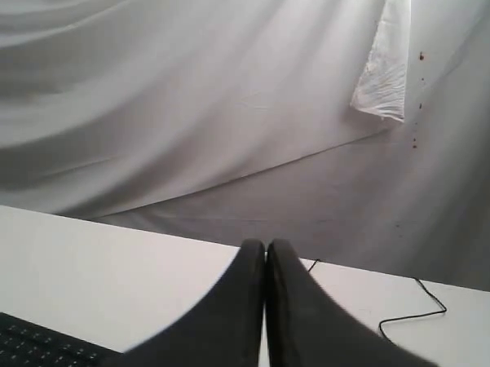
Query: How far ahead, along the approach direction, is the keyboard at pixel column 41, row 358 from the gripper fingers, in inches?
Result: 9.7
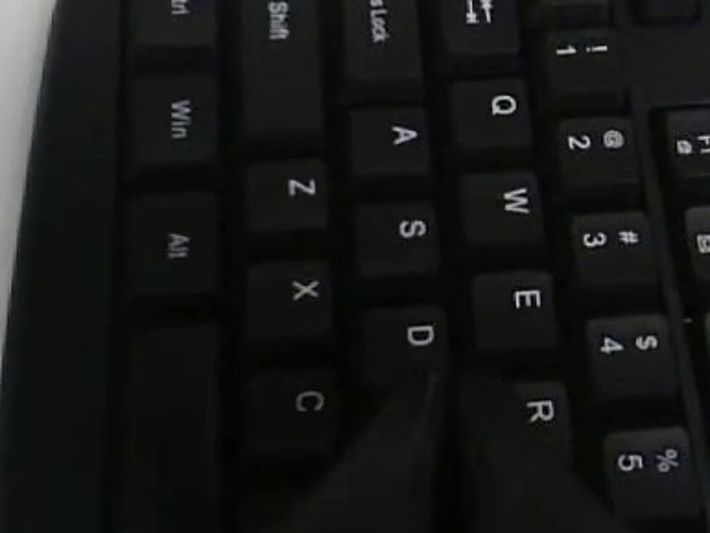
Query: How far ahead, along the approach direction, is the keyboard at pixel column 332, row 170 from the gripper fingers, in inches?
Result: 2.2
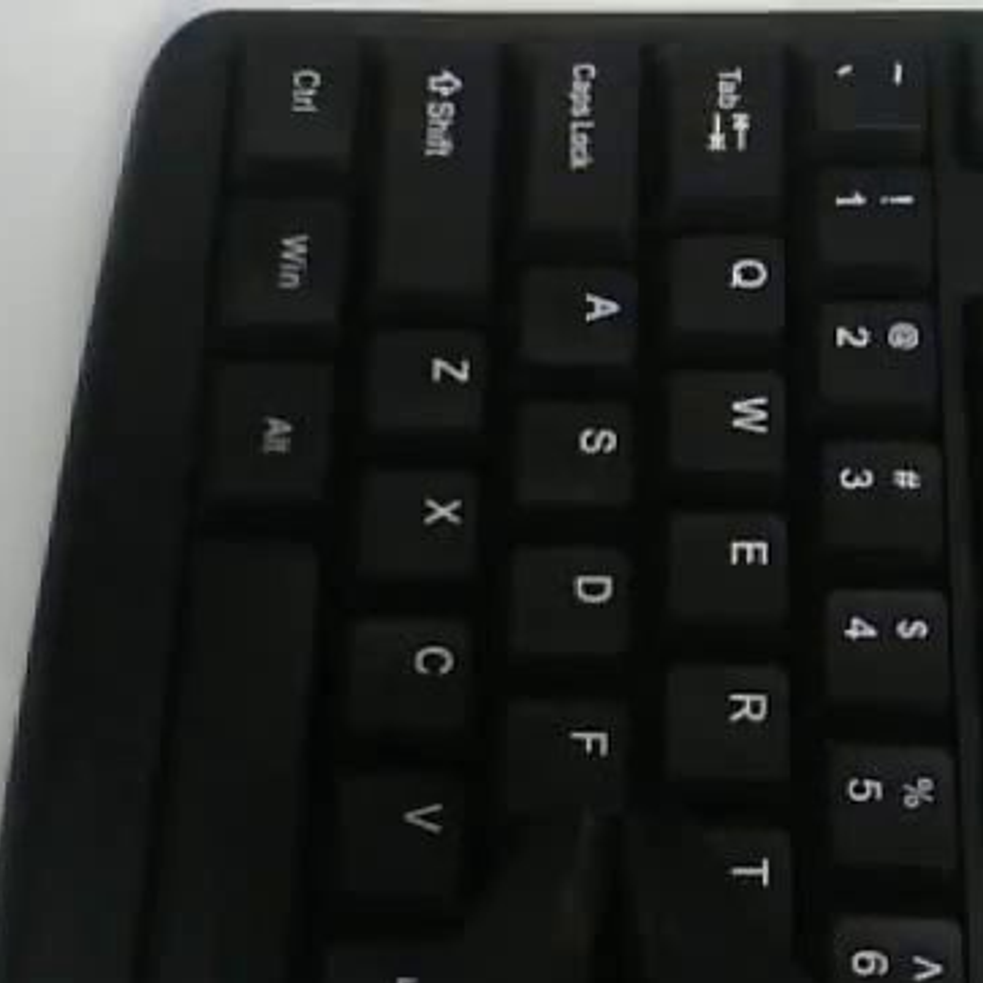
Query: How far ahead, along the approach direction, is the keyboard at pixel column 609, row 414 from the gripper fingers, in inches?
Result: 2.5
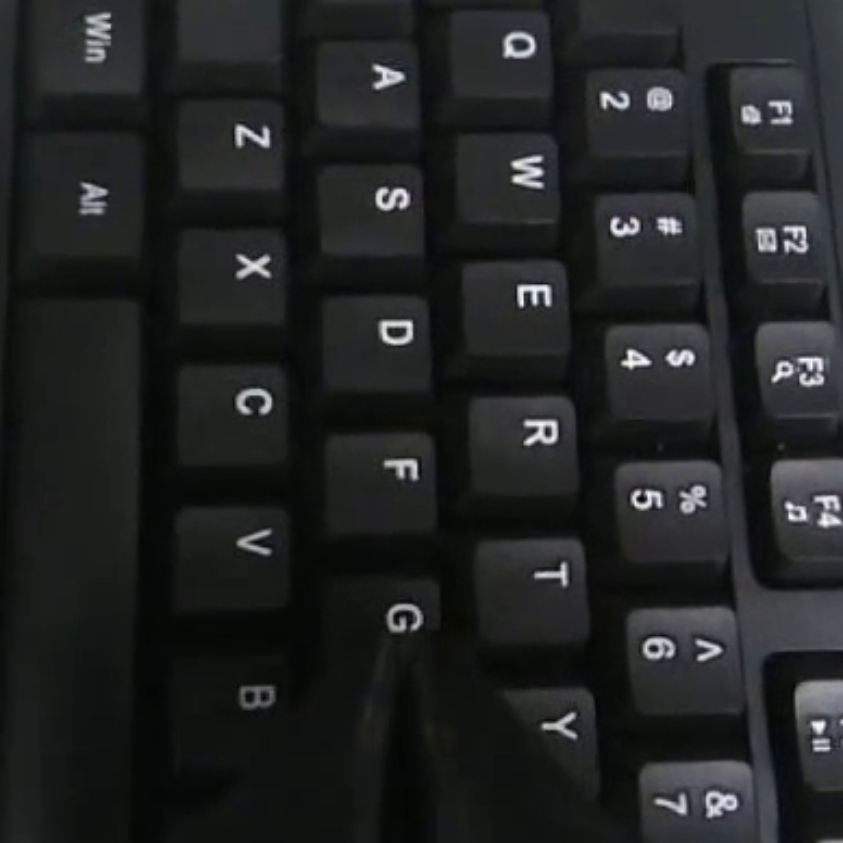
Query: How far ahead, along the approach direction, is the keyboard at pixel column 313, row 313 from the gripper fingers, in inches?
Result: 1.6
